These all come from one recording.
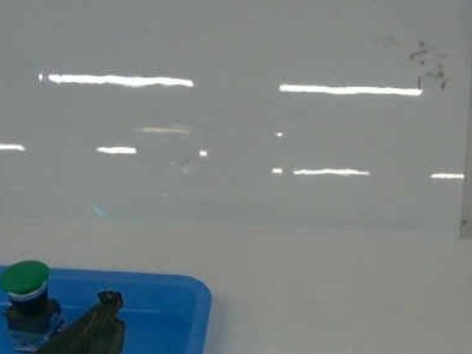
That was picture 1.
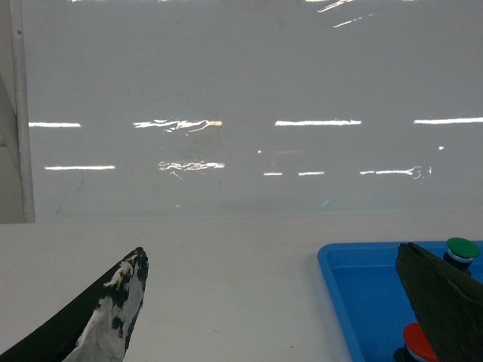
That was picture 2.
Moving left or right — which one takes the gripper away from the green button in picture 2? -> Left
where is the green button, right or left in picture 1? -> Left
